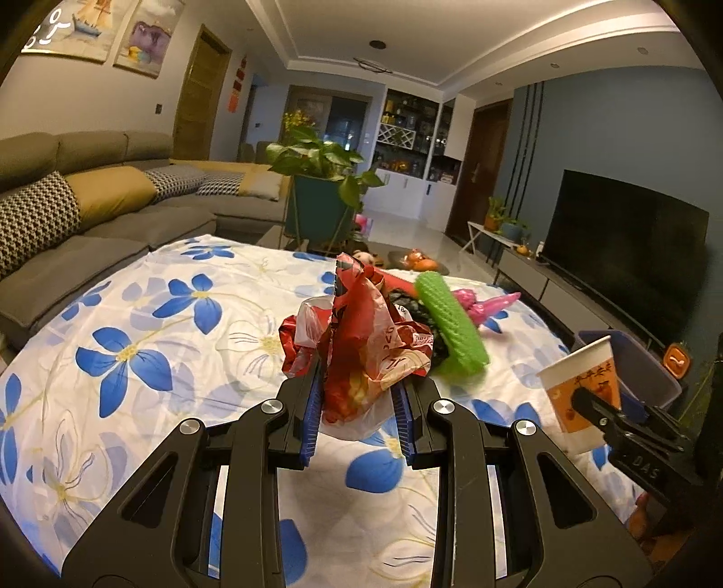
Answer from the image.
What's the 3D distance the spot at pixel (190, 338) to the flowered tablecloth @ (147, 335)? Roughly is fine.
roughly 4 cm
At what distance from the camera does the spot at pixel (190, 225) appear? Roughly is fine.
roughly 114 cm
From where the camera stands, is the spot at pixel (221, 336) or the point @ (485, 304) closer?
the spot at pixel (221, 336)
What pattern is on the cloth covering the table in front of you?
Blue flowers on white
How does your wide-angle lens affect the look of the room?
It bends straight lines into curves, especially toward the dark, rounded corners of the image.
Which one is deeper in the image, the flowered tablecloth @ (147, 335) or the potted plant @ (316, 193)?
the potted plant
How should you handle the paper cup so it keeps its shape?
Grip it gently, without squeezing
